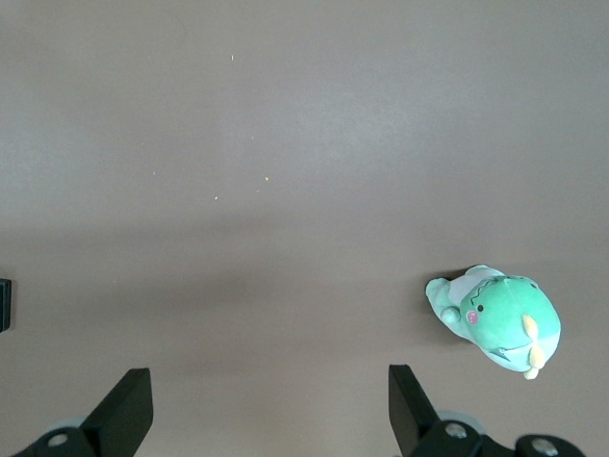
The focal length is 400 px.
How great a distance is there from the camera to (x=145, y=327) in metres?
0.62

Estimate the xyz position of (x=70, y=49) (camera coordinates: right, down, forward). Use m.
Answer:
(-0.332, -0.254, 0.558)

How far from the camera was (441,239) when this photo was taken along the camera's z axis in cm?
61.2

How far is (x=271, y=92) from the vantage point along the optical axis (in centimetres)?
57.3

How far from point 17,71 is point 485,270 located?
0.73 meters

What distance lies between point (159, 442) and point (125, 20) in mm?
653

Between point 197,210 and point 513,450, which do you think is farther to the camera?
point 197,210

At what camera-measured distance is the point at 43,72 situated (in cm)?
56.2

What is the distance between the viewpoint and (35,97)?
567 mm

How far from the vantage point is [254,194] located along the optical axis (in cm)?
59.6

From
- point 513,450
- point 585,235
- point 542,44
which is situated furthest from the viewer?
point 585,235

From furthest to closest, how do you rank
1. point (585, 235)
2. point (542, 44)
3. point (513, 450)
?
point (585, 235) → point (542, 44) → point (513, 450)

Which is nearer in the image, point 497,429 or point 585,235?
point 585,235

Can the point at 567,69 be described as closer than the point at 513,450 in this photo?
No

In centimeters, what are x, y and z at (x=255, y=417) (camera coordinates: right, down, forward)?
(-8.0, 30.8, 65.2)

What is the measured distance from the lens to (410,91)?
1.893ft

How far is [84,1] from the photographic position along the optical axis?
21.59 inches

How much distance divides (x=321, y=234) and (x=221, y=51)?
0.30 meters

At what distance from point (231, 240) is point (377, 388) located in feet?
1.09

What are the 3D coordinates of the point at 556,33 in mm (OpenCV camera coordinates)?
(355, -275, 569)

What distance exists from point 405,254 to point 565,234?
24.6 cm

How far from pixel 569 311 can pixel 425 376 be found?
0.812 feet

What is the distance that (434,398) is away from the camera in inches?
25.67
